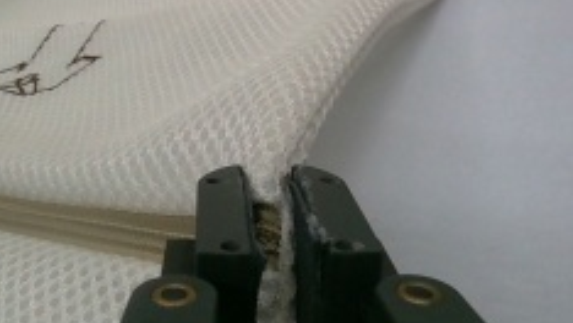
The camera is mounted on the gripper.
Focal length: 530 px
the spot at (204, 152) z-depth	119 millimetres
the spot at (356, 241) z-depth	78 millimetres
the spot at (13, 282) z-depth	124 millimetres
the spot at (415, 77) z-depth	201 millimetres
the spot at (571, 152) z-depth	164 millimetres
